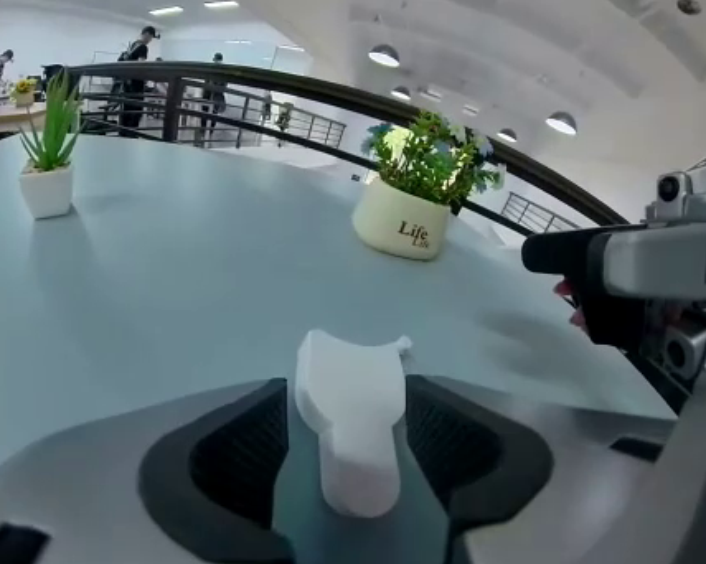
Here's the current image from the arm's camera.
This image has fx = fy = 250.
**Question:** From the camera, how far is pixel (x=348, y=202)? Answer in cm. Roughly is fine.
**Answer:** 44

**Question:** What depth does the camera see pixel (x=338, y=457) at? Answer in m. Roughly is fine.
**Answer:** 0.09

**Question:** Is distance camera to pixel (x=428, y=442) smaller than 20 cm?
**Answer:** yes

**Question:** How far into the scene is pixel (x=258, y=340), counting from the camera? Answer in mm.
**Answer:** 144

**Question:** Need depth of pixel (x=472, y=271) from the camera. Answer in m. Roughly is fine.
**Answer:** 0.36

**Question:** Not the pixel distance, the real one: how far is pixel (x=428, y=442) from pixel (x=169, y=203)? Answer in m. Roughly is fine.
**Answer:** 0.31

